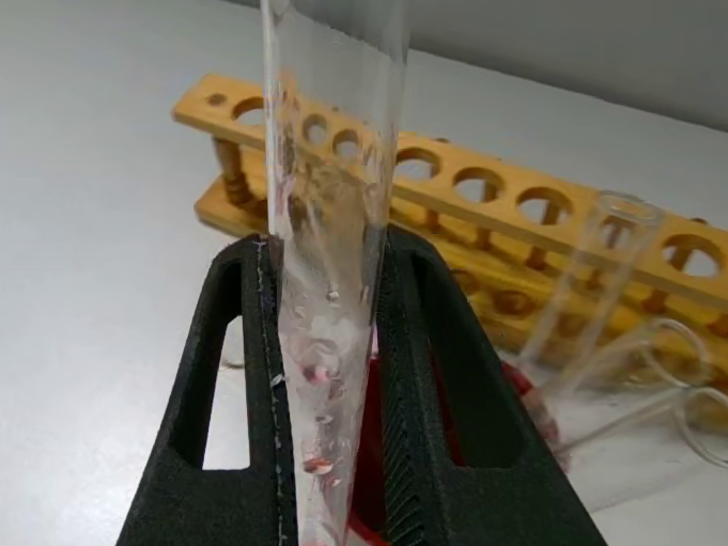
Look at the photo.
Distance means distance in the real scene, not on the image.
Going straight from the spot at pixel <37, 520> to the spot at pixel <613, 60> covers 0.434 meters.
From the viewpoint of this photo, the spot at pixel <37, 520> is 0.298 meters away.
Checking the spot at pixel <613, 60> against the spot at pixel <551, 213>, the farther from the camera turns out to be the spot at pixel <613, 60>.
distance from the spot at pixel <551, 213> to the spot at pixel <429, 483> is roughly 0.253 meters
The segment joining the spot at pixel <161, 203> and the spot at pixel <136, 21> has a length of 0.225 meters.
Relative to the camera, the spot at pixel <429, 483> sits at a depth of 0.088 meters.
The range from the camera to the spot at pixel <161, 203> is 0.429 meters.
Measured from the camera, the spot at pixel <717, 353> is 0.347 meters away.
